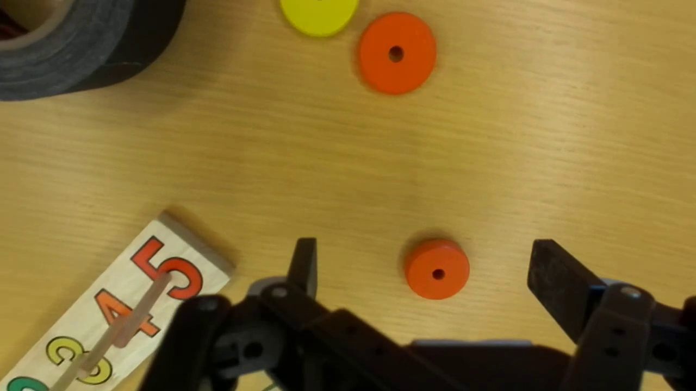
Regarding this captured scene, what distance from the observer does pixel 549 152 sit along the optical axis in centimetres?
21.7

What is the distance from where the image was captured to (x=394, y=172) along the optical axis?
21.9cm

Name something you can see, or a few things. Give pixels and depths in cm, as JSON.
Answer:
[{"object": "smaller orange disc", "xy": [438, 270], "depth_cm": 23.7}]

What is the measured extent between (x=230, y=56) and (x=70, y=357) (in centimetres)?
20.9

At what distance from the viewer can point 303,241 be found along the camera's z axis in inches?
5.83

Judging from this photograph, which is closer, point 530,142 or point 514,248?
point 530,142

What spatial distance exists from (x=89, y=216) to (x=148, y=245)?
0.04m

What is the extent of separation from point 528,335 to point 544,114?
14.5 centimetres

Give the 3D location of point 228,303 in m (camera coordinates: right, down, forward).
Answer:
(-0.033, 0.029, 0.109)

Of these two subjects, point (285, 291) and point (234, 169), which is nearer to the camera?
point (285, 291)

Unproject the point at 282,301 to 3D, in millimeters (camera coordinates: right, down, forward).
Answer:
(-18, 29, 110)

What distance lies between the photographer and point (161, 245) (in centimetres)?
21.9

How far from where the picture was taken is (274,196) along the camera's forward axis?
223mm

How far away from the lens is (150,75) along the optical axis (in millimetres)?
198

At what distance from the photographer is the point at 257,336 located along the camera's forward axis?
0.11m

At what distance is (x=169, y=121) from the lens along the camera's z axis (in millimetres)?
207

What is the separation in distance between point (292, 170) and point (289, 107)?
0.111 feet

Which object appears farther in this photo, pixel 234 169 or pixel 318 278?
pixel 318 278
